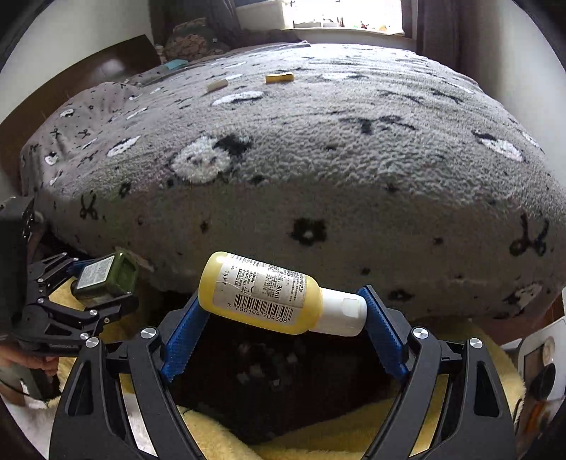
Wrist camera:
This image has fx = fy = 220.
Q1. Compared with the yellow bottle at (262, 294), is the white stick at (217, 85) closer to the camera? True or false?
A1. False.

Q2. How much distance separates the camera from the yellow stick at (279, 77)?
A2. 352mm.

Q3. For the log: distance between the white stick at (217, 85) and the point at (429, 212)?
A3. 495mm.

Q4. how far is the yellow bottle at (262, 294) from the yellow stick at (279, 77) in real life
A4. 425mm.

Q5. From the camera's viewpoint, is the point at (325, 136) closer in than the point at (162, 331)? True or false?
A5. False.

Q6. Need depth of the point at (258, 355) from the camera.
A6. 489mm.

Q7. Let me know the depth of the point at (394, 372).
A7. 62mm.

